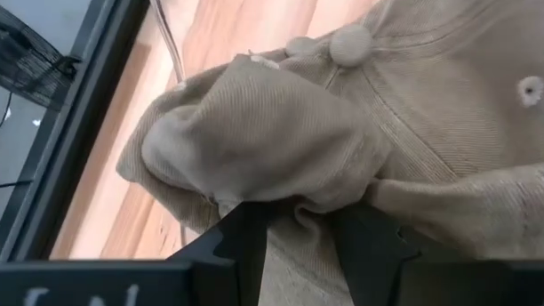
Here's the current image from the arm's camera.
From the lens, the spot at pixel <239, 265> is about 0.062 m away.
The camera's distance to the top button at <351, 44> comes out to 0.113 m.
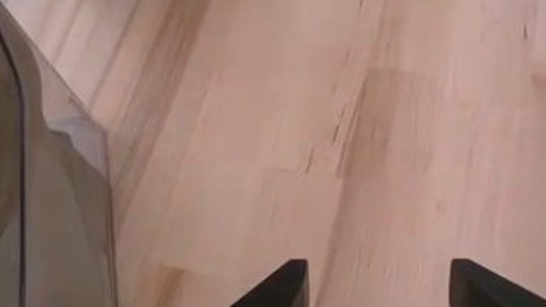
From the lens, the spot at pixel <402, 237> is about 0.247 m away.
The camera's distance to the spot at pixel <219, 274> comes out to 0.258 m.
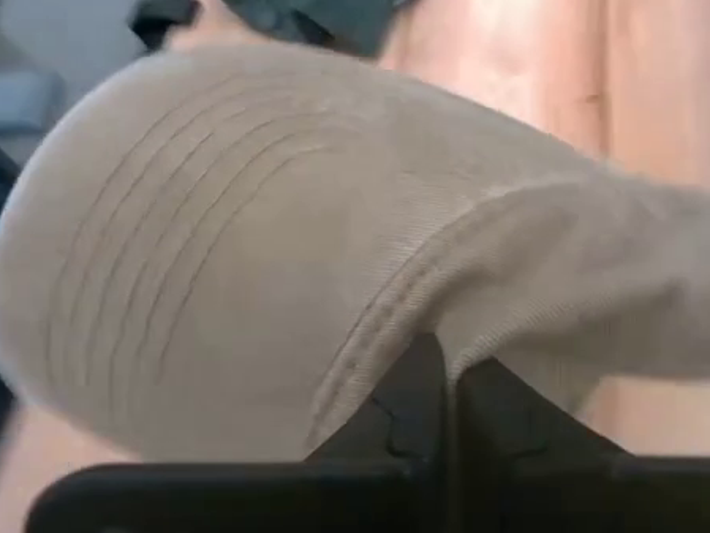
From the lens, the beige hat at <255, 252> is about 0.108 m away.
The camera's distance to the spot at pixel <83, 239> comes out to 0.112 m.
